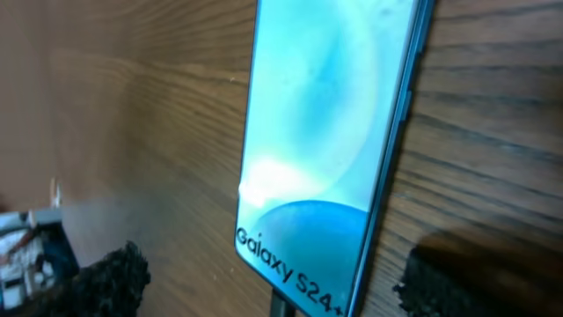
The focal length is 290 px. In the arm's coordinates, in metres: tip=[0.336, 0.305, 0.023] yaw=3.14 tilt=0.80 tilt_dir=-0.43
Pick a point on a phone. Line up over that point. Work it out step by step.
Phone: pixel (339, 47)
Where the gripper would land: (322, 239)
Error right in the image ≈ 0.006 m
Error up in the image ≈ 0.072 m
Image right, in the arm's axes = (cos(yaw), sin(yaw)) = (cos(3.14), sin(3.14)) = (-1.000, 0.002)
Image up, in the arm's axes = (-sin(yaw), cos(yaw)) = (-0.002, -1.000)
Move = error right × image right + error up × image up = 0.006 × (-1.000, 0.002) + 0.072 × (-0.002, -1.000) = (-0.006, -0.072) m
New position = tip + move = (0.336, 0.305) + (-0.006, -0.072) = (0.330, 0.233) m
Distance to move = √((-0.006)² + (-0.072)²) = 0.072 m
Lined up before moving (within 0.02 m)? 0.072 ≥ 0.02, so no
